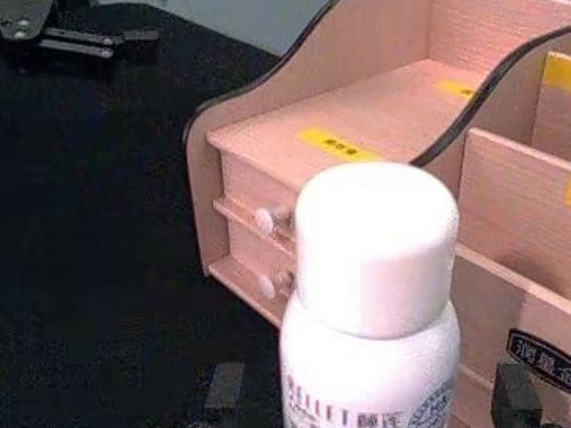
How much distance separates the camera from the bottle seen at 369,345? In m, please. Return JSON.
Answer: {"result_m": 0.134}
Give me the range from the camera to the point at 44,259. In m, please. Return JSON.
Answer: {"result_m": 0.367}
What's the z-distance of the point at 250,408 from the camera? In m, please. Return JSON.
Answer: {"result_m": 0.270}
Give me the depth of the point at 523,173. In m, please. Return JSON.
Answer: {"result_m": 0.239}
how far past the point at 403,362 is the point at 396,77, depth-wise
In m, please. Return JSON.
Answer: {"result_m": 0.230}
Straight-line distance, the bottle seen at 369,345 to the point at 44,259? In m, please. Return JSON.
Answer: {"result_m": 0.279}
What's the distance to the point at 295,403 from the camera position? In m, please. Return JSON.
Answer: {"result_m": 0.151}
Find the distance between the point at 320,411 and the camera. In m, please. Return JSON.
Answer: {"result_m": 0.144}
